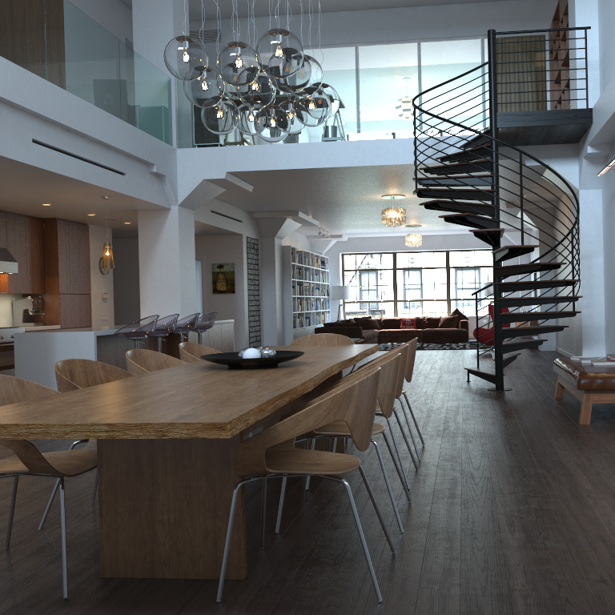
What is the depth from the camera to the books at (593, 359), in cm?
706.2
